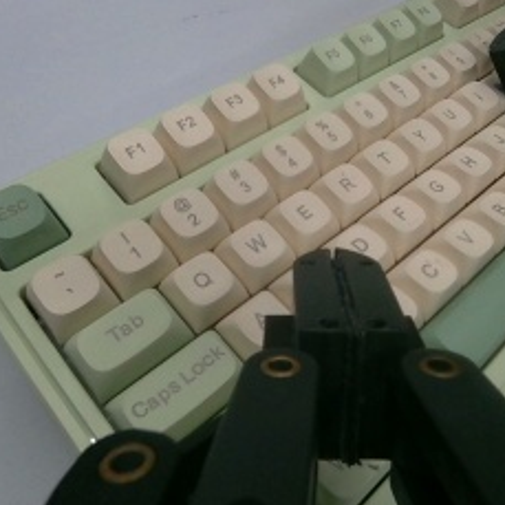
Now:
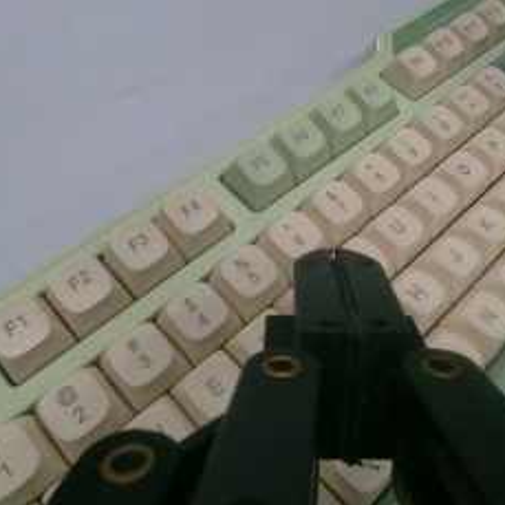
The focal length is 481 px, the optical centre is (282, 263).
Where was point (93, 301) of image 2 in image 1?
[198, 140]
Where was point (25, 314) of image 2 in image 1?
[143, 142]
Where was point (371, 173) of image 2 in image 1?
[426, 72]
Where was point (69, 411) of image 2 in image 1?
[184, 216]
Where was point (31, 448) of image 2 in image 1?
[155, 239]
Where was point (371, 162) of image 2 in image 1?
[426, 64]
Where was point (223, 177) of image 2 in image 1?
[297, 68]
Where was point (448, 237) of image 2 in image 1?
[492, 127]
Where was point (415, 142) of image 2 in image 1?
[462, 54]
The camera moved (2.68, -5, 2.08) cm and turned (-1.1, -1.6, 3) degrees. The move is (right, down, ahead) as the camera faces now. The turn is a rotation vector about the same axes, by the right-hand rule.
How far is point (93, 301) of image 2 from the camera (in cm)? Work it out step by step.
Match in image 1: (198, 140)
Lens distortion: small
With the camera's turn undone = (198, 140) rotated by (1.1, 1.6, -3) degrees = (205, 135)
Disparity in y = 135 - 301 = -166 px
Pixels from centre = 135 - 263 = -128 px
Depth = (focal length * move down - pixels from centre * move ahead) / disparity = (481 * (-5) - (-128) * 2.08) / (-166) = (-2405 - (-266.24)) / (-166) = -2138.76 / (-166) = 12.9 cm
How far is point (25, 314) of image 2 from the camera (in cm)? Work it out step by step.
Match in image 1: (143, 142)
Lens distortion: small
With the camera's turn undone = (143, 142) rotated by (1.1, 1.6, -3) degrees = (150, 140)
Disparity in y = 140 - 314 = -174 px
Pixels from centre = 140 - 263 = -123 px
Depth = (focal length * move down - pixels from centre * move ahead) / disparity = (481 * (-5) - (-123) * 2.08) / (-174) = (-2405 - (-255.84)) / (-174) = -2149.16 / (-174) = 12.4 cm
